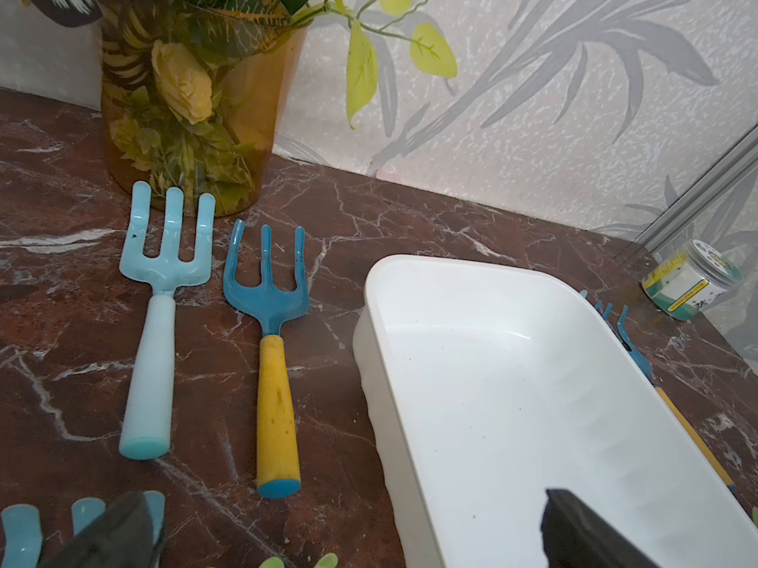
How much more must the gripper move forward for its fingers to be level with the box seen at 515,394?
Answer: about 22.0 cm
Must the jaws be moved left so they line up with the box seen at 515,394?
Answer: no
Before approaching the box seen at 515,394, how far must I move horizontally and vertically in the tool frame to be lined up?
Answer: right by 15.6 cm and down by 15.8 cm
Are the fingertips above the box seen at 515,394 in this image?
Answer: no
